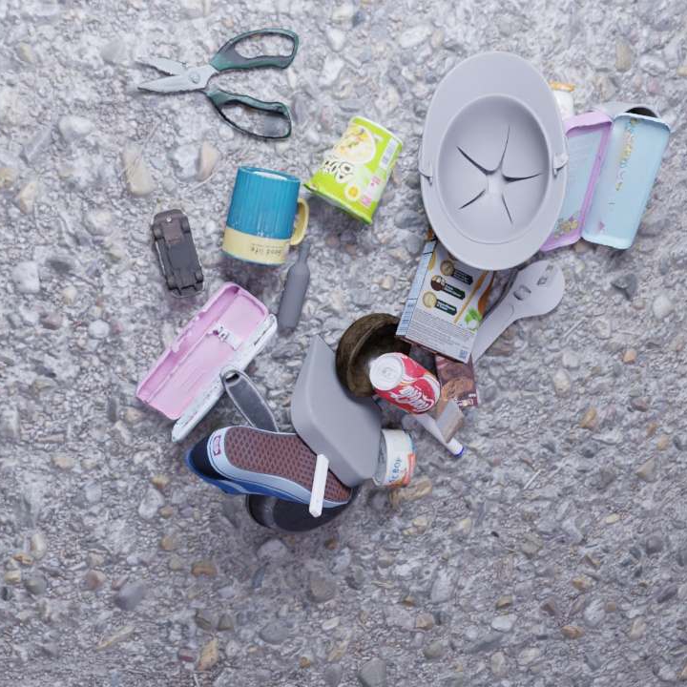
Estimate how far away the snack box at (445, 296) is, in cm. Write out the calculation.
Edge pixels: (436, 236), (401, 340)
Real span ≈ 14.8 cm
Span in the image = sqrt((436 - 401)^2 + (340 - 236)^2) = 110 px
Focal length ≈ 880 px
Depth = focal length * real span / span in the image = 880 * 14.8 / 110 = 118.4 cm
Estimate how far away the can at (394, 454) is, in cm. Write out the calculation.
Edge pixels: (401, 429), (391, 487)
Real span ≈ 8.5 cm
Span in the image = sqrt((401 - 391)^2 + (487 - 429)^2) = 59 px
Depth = focal length * real span / span in the image = 880 * 8.5 / 59 = 126.8 cm
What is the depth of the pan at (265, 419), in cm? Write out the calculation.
Edge pixels: (221, 376), (349, 505)
Real span ≈ 24.5 cm
Span in the image = sqrt((349 - 221)^2 + (505 - 376)^2) = 182 px
Depth = focal length * real span / span in the image = 880 * 24.5 / 182 = 118.5 cm
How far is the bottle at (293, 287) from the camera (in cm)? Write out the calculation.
Edge pixels: (307, 241), (284, 332)
Real span ≈ 12.3 cm
Span in the image = sqrt((307 - 284)^2 + (332 - 241)^2) = 94 px
Depth = focal length * real span / span in the image = 880 * 12.3 / 94 = 115.1 cm
